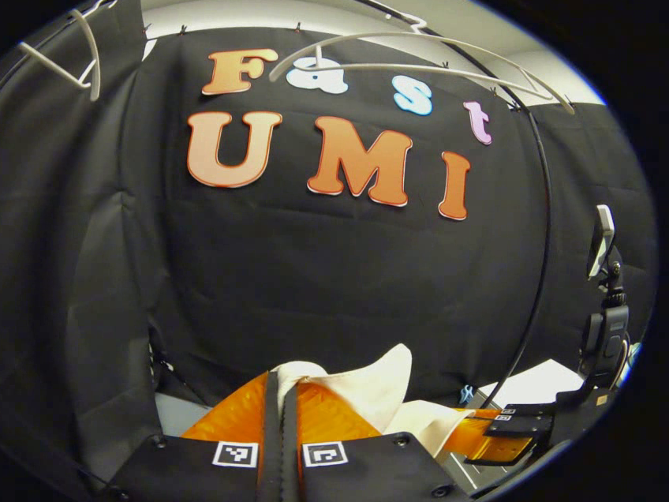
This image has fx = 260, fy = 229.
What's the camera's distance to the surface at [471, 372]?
878 millimeters.
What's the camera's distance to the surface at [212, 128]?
674 millimeters.
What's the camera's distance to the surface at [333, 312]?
889 millimeters.
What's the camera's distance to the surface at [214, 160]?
701 millimeters.
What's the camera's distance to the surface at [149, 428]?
488 millimeters.
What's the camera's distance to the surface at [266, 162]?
733 millimeters.
